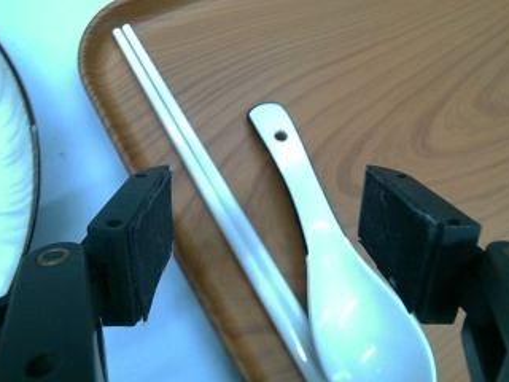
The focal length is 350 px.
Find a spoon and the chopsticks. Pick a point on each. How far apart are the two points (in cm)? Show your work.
Spoon: at (352, 317), depth ≈ 13.5 cm
Chopsticks: at (202, 167), depth ≈ 14.7 cm
Gap across the image ≈ 8.4 cm
Depth gap = 14.7 − 13.5 = 1.2 cm
Straight-line distance = √(gap across the image² + depth gap²) = √(8.4² + 1.2²) = 8.5 cm
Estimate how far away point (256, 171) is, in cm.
15.3
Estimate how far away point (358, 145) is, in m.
0.165
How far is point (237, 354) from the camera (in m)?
0.131
